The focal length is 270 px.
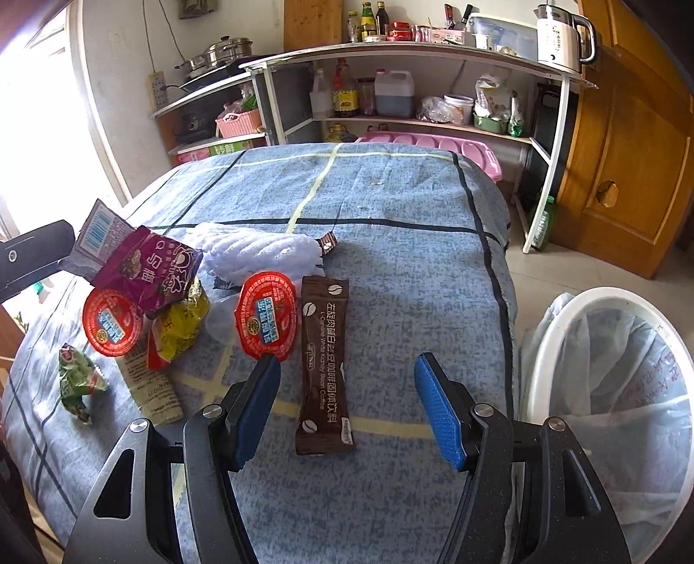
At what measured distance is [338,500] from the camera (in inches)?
3.54

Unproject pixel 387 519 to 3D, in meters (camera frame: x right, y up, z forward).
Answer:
(0.018, -0.096, 0.081)

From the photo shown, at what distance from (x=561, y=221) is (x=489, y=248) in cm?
105.8

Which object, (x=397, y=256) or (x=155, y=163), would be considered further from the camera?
(x=155, y=163)

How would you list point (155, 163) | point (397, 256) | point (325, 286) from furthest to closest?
point (155, 163) → point (397, 256) → point (325, 286)

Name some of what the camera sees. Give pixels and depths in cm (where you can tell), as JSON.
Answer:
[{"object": "table", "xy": [391, 208], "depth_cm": 22.2}, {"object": "red-lidded cup", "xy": [266, 315], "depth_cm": 12.5}, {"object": "white lined trash bin", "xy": [607, 391]}, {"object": "brown coffee sachet", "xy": [324, 365], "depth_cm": 12.4}]

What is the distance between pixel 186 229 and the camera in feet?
0.838

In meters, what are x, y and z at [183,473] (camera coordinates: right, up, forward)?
(-0.086, -0.097, 0.098)

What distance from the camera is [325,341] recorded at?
0.131 meters

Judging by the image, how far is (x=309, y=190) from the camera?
26.9cm

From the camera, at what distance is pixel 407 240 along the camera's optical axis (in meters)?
0.194

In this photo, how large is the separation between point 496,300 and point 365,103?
45.97 inches

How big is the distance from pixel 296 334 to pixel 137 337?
4.41 inches

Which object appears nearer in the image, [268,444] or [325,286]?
[268,444]

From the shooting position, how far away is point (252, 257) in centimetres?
15.1

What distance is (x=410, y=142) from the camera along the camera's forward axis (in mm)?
883

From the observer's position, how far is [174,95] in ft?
2.969

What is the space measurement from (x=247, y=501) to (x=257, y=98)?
109.0 centimetres
